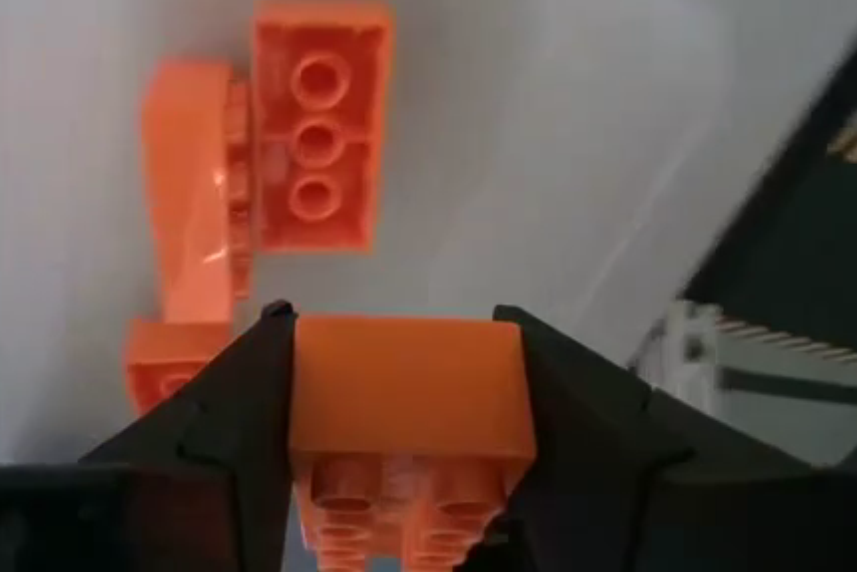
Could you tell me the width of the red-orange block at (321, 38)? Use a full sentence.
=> A gripper closing on the red-orange block at (321, 38) needs an opening of about 2.9 centimeters.
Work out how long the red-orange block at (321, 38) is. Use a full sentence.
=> The maximum extent of the red-orange block at (321, 38) is roughly 6.0 centimeters.
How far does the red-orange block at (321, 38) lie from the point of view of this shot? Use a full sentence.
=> The z-distance from the camera to the red-orange block at (321, 38) is 13.9 centimeters.
